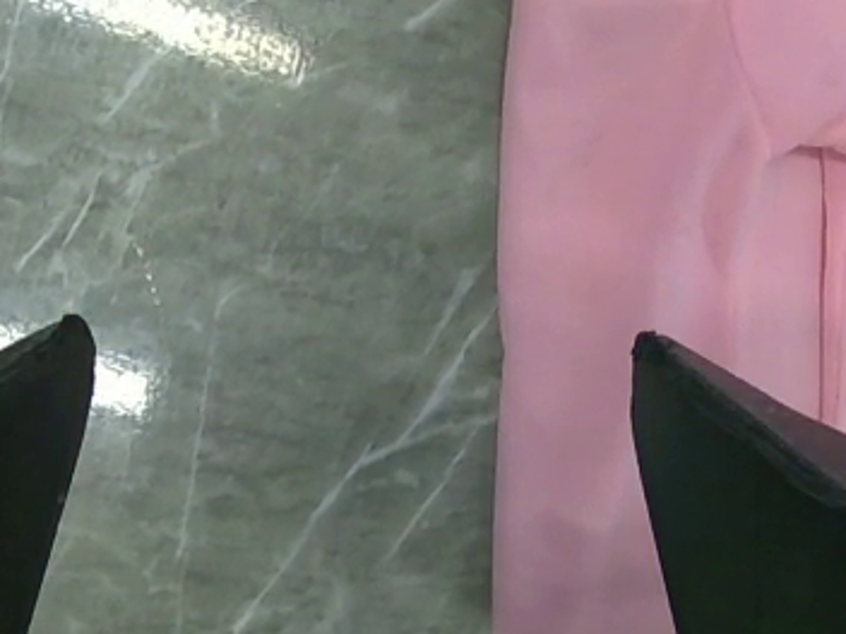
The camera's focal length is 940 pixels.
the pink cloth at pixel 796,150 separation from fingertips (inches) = 9.7
